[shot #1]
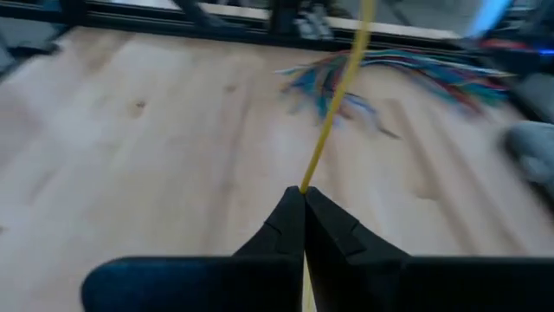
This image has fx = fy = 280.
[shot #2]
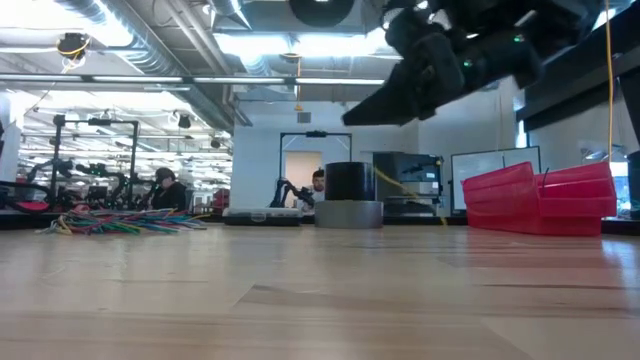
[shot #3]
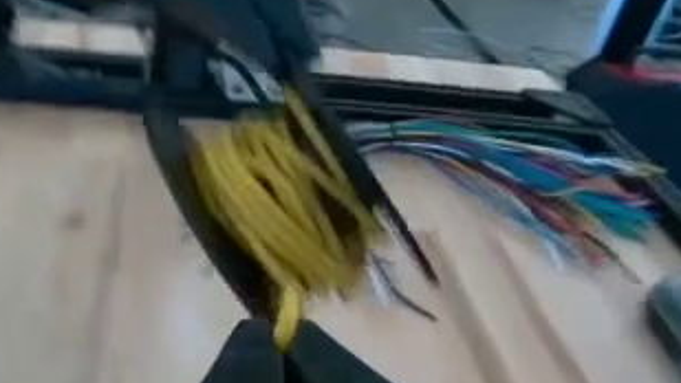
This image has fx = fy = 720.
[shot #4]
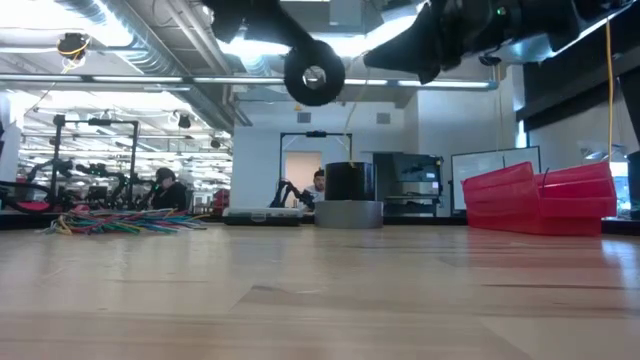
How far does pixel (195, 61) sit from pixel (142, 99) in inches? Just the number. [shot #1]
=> 4.5
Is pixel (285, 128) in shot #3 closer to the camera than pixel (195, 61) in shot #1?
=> yes
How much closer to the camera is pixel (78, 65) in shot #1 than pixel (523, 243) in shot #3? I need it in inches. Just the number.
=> 5.0
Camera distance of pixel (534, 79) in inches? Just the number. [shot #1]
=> 84.3
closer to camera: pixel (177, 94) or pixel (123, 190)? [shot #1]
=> pixel (123, 190)
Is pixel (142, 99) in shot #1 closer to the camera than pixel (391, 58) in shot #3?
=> yes
